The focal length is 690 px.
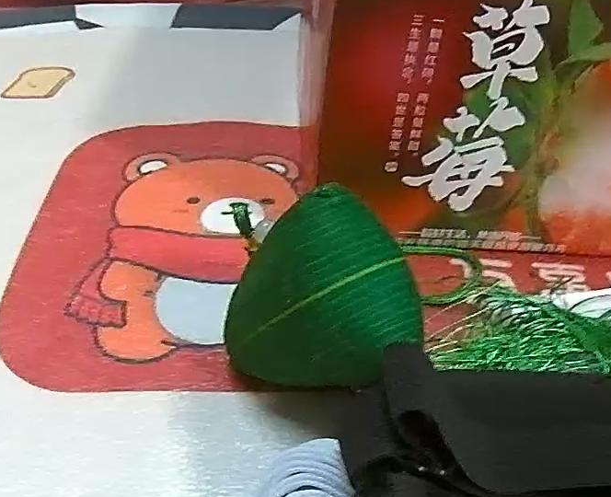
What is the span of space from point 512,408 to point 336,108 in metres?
0.12

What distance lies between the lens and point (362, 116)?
241 mm

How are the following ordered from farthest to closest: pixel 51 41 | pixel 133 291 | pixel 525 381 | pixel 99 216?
pixel 51 41, pixel 99 216, pixel 133 291, pixel 525 381

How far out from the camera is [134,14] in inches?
19.98

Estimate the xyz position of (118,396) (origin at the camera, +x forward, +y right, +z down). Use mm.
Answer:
(214, -62, 45)

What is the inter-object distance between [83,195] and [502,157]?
182mm

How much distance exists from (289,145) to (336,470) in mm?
212

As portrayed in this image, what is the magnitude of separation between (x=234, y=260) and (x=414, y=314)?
0.10 metres

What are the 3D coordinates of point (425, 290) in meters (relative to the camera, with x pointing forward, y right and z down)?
(0.260, 0.046, 0.016)

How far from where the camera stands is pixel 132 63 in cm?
42.2

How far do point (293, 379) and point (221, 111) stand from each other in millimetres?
208

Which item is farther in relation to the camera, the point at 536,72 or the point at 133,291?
the point at 133,291

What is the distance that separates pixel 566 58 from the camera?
0.23 metres

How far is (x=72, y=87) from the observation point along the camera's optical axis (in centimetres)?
39.2

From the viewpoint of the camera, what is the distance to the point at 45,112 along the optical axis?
1.204ft

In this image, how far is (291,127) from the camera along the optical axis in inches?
14.10

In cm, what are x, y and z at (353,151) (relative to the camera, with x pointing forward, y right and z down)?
(25.1, 1.7, -3.6)

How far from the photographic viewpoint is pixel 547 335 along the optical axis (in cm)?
21.6

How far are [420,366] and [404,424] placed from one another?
0.01 m

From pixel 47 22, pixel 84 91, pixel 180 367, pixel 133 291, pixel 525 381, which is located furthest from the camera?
pixel 47 22

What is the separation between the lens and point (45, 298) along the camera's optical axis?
0.25 meters

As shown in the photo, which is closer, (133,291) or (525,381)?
(525,381)

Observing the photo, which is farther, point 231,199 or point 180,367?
point 231,199
